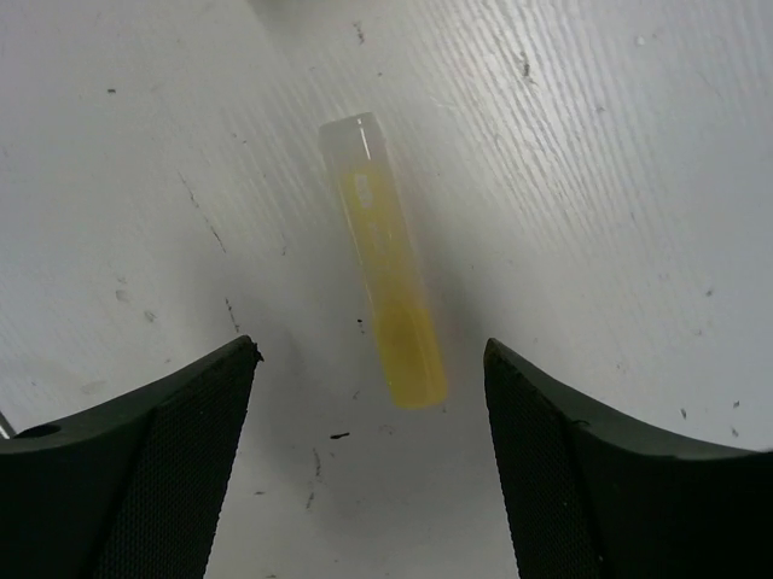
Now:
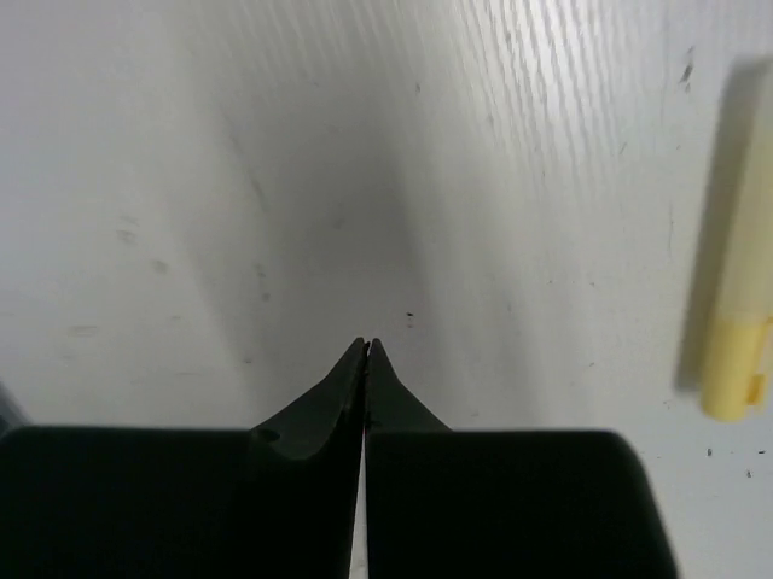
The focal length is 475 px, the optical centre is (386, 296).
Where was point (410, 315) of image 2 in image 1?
[358, 320]
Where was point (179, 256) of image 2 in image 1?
[162, 303]
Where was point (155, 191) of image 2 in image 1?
[137, 251]
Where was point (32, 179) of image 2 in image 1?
[46, 261]
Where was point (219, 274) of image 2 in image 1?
[195, 313]
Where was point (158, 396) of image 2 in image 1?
hidden
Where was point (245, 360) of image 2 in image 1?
hidden
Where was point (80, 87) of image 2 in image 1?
[76, 181]
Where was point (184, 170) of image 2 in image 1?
[157, 230]
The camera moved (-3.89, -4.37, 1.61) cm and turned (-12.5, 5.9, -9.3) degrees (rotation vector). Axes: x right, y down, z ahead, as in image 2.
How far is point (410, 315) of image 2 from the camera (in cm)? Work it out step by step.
In image 1: (358, 320)
Lens distortion: small
Corrected for the turn = (358, 320) rotated by (12.5, -5.9, 9.3) degrees = (313, 207)
Shift in y = 207 - 315 = -108 px
Pixels from centre = 207 - 296 = -89 px
Depth = (focal length · move down - pixels from centre · move ahead) / shift = (475 · (-4.37) - (-89) · 1.61) / (-108) = (-2075.75 - (-143.29)) / (-108) = -1932.46 / (-108) = 17.9 cm
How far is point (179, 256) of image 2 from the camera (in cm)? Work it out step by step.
In image 1: (162, 303)
Lens distortion: small
Corrected for the turn = (162, 303) rotated by (12.5, -5.9, 9.3) degrees = (102, 151)
Shift in y = 151 - 256 = -105 px
Pixels from centre = 151 - 296 = -145 px
Depth = (focal length · move down - pixels from centre · move ahead) / shift = (475 · (-4.37) - (-145) · 1.61) / (-105) = (-2075.75 - (-233.45)) / (-105) = -1842.3 / (-105) = 17.5 cm
